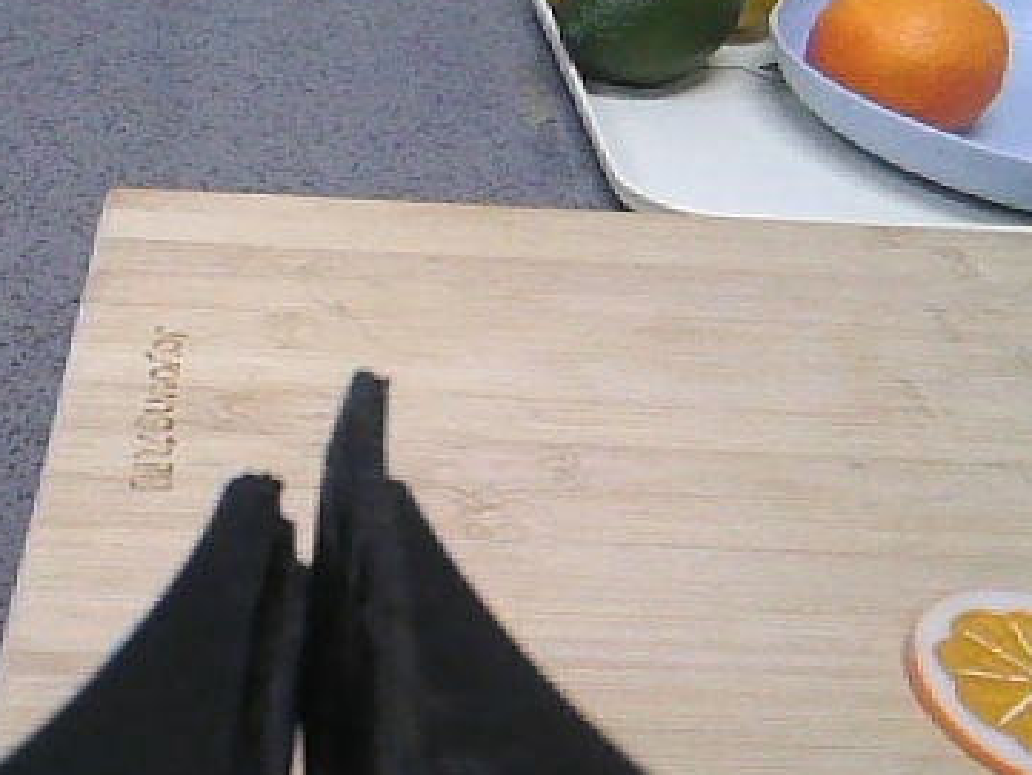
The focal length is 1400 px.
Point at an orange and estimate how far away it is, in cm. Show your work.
Pixel: (910, 38)
Endpoints: (831, 2), (1002, 82)
Apparent span = √((1002 - 831)² + (82 - 2)²) = 189 px
Actual span ≈ 7.1 cm
Depth = focal length · actual span / apparent span = 1400 · 7.1 / 189 = 52.6 cm
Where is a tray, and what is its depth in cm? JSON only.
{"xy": [718, 144], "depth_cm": 56.7}
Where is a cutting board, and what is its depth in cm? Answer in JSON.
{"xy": [707, 450], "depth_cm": 36.3}
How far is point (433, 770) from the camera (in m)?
0.075
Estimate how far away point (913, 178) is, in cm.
55.1
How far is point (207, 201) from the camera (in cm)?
45.7
